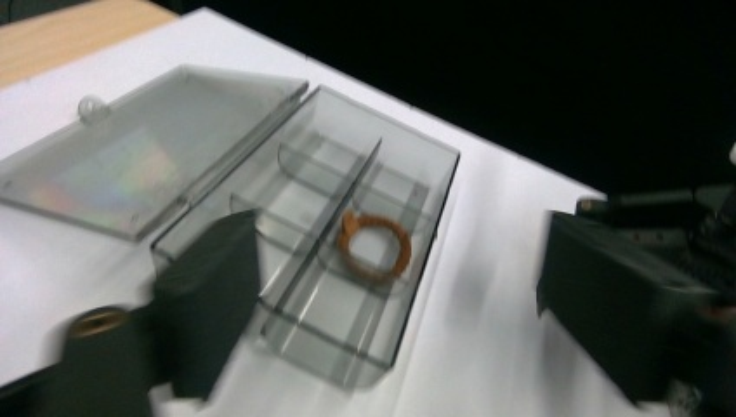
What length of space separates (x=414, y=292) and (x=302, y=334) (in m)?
0.060

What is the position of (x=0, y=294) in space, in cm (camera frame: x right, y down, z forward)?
(-17.7, 4.1, 18.1)

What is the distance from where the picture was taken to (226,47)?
0.371 meters

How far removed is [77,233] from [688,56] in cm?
64.3

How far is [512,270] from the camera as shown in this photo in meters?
0.290

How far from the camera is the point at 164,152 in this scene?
0.242 meters

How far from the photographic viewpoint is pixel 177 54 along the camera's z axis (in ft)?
1.121

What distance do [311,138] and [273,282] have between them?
139mm

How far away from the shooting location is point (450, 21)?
1.654 feet

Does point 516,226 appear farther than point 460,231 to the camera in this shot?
Yes

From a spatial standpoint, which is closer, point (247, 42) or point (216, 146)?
point (216, 146)

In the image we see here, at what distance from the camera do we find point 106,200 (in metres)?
0.198

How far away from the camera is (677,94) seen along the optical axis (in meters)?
0.487

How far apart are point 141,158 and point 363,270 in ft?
0.509

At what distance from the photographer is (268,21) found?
56.8 cm

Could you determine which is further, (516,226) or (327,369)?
(516,226)

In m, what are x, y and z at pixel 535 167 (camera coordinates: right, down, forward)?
(0.175, -0.043, 0.393)
